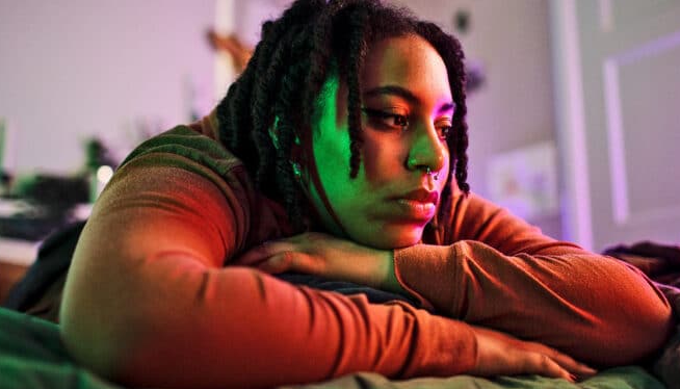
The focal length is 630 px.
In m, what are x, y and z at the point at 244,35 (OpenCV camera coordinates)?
(-0.47, -0.79, 3.14)

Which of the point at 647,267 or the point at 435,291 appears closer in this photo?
the point at 435,291

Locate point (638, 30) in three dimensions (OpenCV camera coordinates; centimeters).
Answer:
(124, -68, 255)

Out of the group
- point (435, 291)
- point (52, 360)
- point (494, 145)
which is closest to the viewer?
point (52, 360)

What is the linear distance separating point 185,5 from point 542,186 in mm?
1917

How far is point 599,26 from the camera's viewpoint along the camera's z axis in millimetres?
2744

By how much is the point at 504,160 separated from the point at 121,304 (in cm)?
287

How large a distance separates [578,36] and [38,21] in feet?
7.62

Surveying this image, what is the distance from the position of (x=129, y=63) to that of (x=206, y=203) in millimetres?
2236

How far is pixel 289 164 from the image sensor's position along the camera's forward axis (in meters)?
0.92

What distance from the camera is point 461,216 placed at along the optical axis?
106 centimetres

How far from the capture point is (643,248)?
1.08 m

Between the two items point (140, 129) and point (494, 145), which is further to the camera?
point (494, 145)

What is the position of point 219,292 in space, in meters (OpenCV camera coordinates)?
(-0.11, 0.09, 0.58)

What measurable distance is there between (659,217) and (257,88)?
2.01m

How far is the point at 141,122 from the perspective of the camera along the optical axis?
109 inches

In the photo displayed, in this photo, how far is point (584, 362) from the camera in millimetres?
794

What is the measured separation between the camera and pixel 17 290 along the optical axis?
1.19 meters

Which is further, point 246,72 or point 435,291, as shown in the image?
point 246,72

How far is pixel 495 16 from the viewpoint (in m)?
3.37

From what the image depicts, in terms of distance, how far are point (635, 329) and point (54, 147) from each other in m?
2.37

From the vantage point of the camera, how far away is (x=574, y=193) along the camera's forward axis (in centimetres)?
277

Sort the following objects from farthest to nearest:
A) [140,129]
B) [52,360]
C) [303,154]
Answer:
[140,129] → [303,154] → [52,360]
